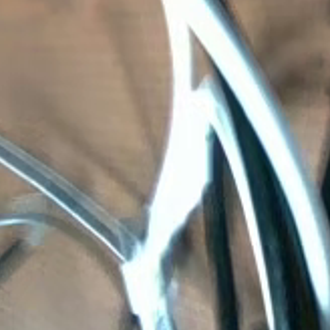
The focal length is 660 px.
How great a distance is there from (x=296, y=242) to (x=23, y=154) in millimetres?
212

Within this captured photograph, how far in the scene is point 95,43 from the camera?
0.754 feet

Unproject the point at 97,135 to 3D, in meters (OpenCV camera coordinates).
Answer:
(-0.022, -0.010, 0.240)

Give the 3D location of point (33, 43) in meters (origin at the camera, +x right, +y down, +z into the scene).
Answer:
(-0.049, -0.047, 0.264)

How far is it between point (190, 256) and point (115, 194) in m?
0.043

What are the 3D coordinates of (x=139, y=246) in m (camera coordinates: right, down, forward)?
(-0.007, 0.028, 0.231)

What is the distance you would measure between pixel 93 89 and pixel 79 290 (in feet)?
0.279

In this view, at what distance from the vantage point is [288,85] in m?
0.163

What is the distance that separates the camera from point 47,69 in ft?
0.851

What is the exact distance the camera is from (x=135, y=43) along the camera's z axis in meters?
0.212

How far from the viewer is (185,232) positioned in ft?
0.683

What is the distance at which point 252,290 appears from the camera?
0.616 feet

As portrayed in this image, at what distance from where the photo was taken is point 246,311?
0.190 m

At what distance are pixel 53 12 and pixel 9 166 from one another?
82 millimetres

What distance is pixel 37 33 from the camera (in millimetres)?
261

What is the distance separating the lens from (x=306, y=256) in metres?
0.091

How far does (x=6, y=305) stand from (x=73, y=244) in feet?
0.274
